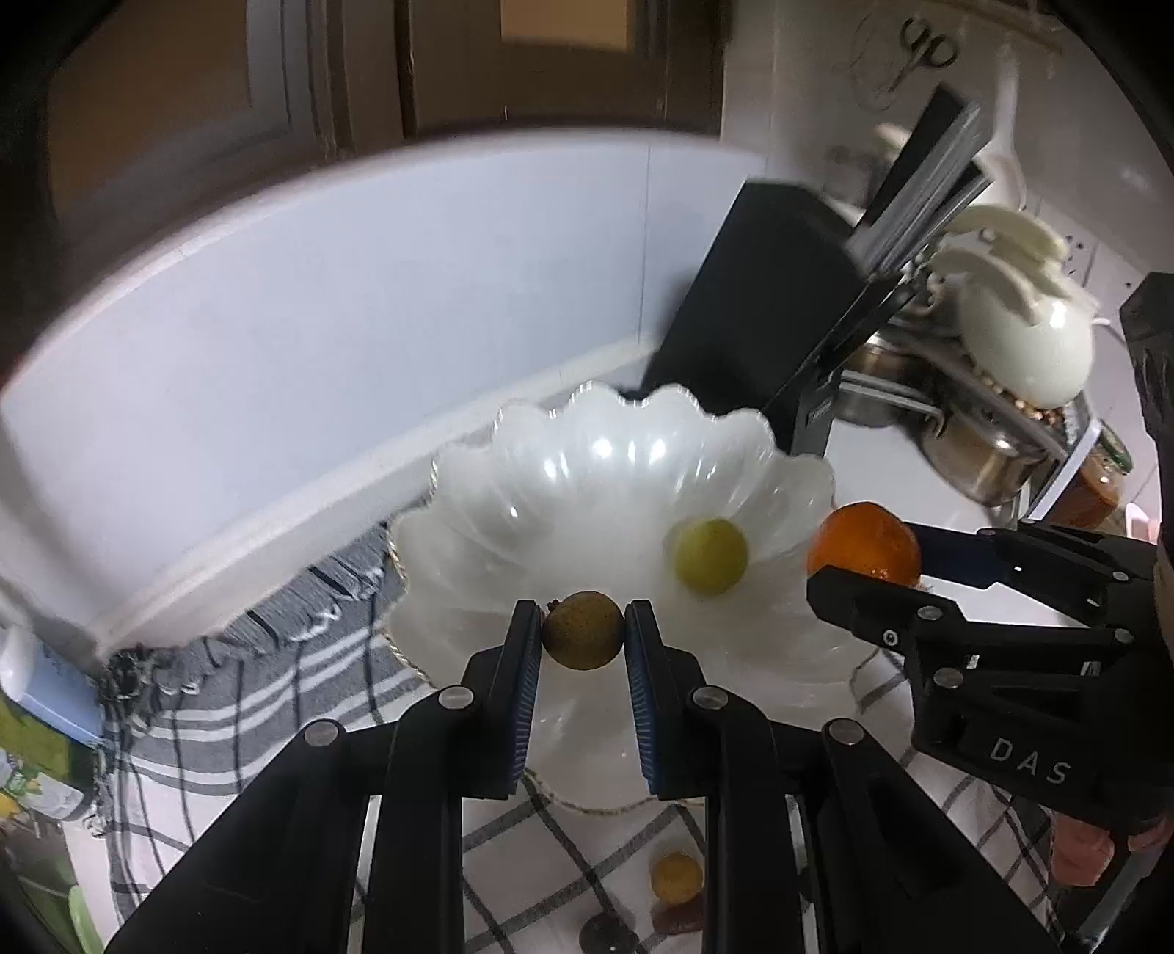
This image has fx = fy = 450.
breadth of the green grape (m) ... 0.051
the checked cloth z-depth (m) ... 0.249
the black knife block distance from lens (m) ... 0.276
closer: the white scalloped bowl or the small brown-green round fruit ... small brown-green round fruit
